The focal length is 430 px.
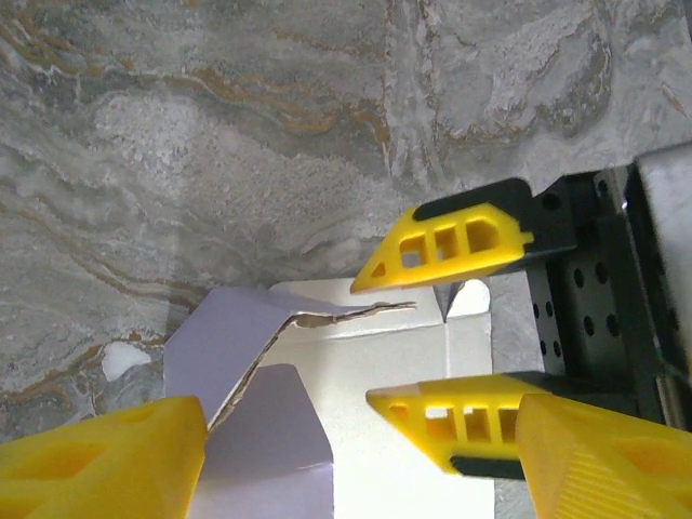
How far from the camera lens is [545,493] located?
8.0 centimetres

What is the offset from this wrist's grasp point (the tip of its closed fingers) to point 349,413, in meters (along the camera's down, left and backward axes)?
(0.062, 0.002, -0.175)

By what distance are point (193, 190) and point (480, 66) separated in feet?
0.74

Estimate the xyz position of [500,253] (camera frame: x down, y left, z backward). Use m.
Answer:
(-0.002, -0.048, -0.137)

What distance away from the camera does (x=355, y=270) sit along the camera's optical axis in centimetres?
26.8

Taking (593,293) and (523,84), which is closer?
(593,293)

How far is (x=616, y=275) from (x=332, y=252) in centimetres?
16.5

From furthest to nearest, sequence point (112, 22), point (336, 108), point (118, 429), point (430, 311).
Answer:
point (430, 311), point (336, 108), point (112, 22), point (118, 429)

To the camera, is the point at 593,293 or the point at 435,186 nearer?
the point at 593,293

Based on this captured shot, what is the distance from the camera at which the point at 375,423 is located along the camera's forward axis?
27.6 centimetres

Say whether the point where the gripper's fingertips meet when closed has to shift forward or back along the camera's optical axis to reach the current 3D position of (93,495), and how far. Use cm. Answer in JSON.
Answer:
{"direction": "back", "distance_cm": 3.5}

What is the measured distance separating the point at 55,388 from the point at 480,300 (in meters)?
0.26

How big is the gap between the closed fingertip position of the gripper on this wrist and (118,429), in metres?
0.05

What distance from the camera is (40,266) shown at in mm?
197

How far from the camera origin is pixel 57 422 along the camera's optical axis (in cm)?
20.0

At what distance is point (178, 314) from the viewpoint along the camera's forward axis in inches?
8.79

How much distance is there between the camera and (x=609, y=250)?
0.405ft

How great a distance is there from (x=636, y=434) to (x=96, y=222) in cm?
22.5

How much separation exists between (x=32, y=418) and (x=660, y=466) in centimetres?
24.0

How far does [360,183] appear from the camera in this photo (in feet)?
0.88

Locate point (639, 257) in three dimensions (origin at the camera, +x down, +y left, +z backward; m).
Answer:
(-0.001, -0.083, -0.121)

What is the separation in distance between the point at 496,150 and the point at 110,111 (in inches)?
10.01

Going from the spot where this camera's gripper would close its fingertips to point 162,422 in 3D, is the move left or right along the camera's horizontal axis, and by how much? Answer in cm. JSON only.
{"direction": "left", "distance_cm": 3.6}

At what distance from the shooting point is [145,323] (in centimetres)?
21.6

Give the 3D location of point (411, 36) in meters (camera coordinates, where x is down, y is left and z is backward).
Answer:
(-0.151, -0.040, -0.284)

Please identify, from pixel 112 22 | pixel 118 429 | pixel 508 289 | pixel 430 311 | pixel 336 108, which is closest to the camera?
pixel 118 429

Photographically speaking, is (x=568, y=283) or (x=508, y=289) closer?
(x=568, y=283)
